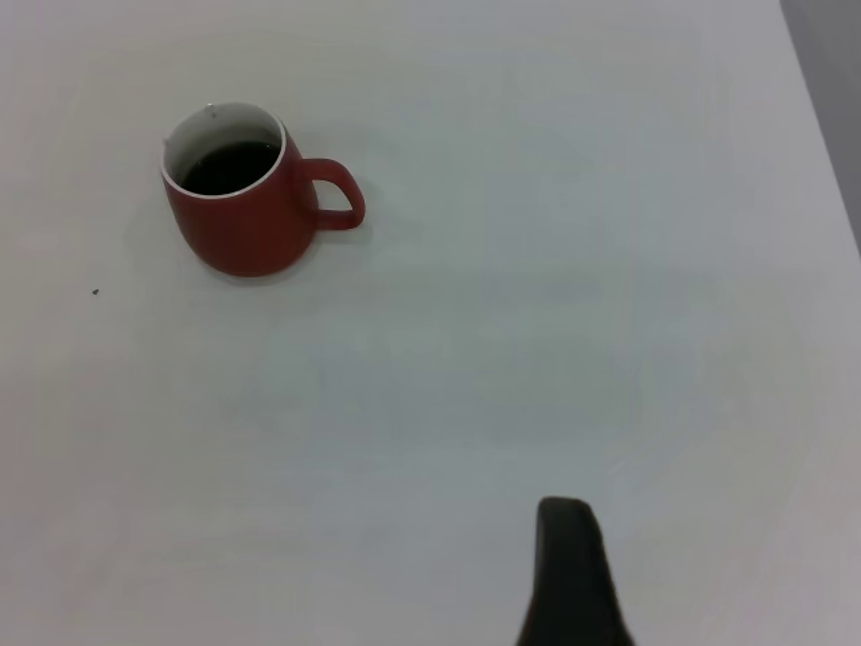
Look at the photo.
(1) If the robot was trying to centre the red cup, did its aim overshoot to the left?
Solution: No
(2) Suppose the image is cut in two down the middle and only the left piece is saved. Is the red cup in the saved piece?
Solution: Yes
